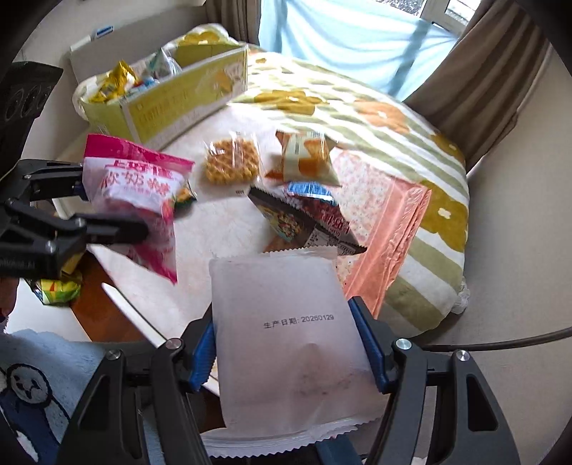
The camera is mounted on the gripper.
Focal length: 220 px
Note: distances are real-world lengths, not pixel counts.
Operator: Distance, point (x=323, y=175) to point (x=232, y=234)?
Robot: Approximately 0.142 meters.
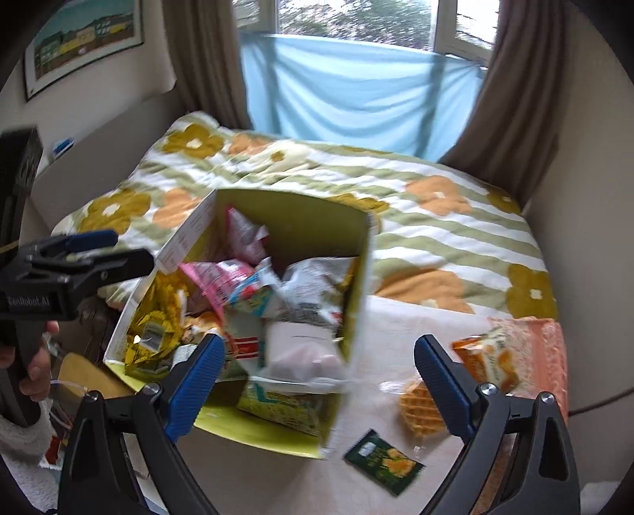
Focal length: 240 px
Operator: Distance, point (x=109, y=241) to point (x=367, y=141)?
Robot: Approximately 1.420 meters.
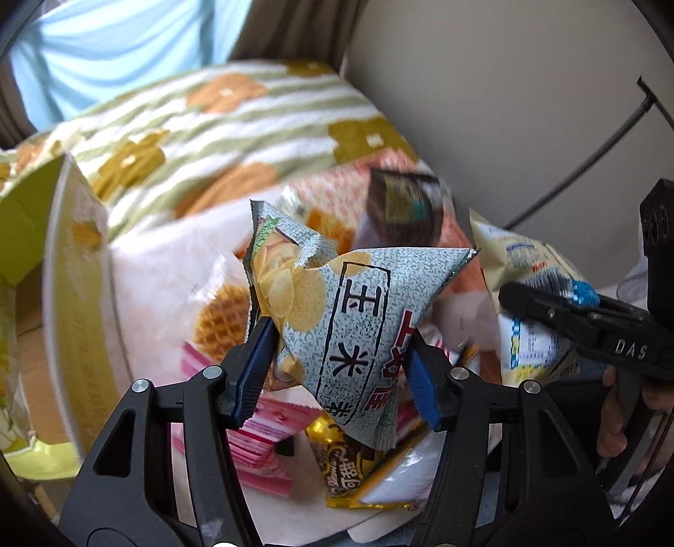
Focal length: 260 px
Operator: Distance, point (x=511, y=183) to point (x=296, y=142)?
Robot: Approximately 0.630 meters.
